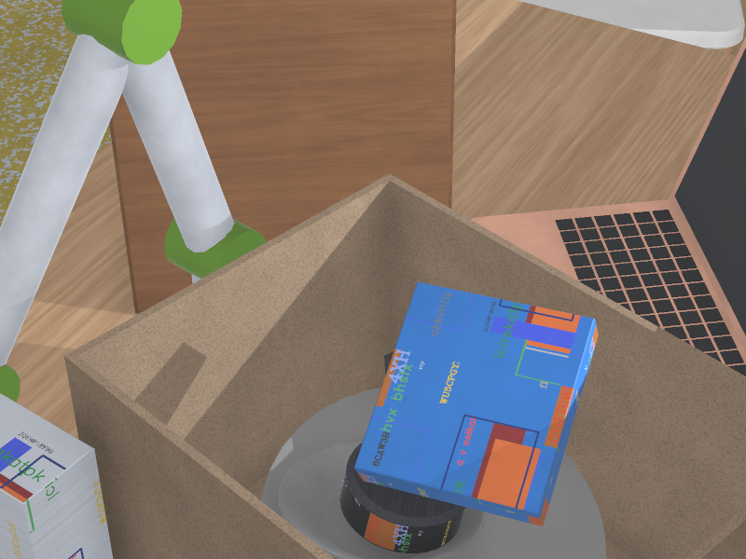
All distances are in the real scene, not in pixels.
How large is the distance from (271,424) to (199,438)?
7.6cm

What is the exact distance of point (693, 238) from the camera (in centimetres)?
146.3

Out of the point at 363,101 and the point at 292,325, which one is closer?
the point at 292,325

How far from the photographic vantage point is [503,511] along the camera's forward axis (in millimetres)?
992

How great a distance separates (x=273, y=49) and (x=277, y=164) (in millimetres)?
110

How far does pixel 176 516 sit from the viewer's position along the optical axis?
101.4cm

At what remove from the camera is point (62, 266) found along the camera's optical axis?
4.818ft

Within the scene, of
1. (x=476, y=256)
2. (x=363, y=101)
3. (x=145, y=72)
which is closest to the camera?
(x=145, y=72)

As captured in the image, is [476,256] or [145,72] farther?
[476,256]

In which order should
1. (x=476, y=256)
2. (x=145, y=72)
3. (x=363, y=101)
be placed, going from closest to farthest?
(x=145, y=72), (x=476, y=256), (x=363, y=101)

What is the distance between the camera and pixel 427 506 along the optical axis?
3.372 ft

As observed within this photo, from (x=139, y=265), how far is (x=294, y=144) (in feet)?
0.601

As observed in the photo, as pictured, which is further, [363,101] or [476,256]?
[363,101]

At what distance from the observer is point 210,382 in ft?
3.749

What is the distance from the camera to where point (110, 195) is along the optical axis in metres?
1.560

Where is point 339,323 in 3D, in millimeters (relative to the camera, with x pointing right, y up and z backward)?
(-26, -35, -1225)

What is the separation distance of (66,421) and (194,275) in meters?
0.175

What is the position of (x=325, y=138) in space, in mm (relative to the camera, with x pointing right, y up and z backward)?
(-39, 118, -1309)

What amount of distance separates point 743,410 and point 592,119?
0.693 meters

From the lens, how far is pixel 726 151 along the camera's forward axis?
4.672 feet

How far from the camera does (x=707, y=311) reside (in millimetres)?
1385

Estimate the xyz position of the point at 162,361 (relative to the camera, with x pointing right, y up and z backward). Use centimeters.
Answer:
(-14.7, -5.8, -109.5)

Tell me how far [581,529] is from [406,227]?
0.265 metres
